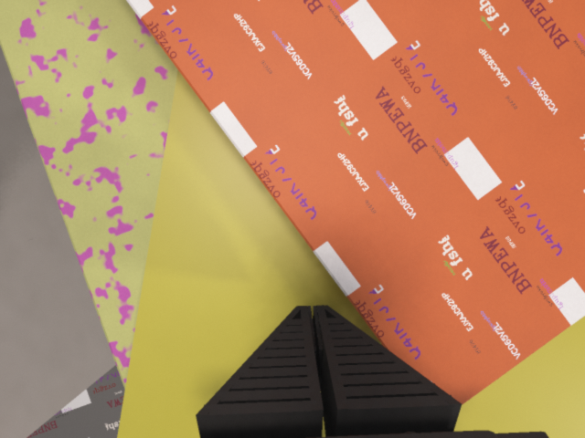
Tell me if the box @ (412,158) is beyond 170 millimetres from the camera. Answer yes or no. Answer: No
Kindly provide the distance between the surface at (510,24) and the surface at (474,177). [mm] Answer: 54 millimetres
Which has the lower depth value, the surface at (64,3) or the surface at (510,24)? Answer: The surface at (510,24)
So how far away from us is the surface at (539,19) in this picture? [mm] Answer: 118 millimetres
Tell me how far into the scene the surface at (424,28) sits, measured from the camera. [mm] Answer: 119 millimetres
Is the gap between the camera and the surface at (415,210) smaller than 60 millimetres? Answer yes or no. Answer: No
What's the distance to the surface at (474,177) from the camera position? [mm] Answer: 119 millimetres
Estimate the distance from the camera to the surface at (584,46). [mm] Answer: 118 millimetres
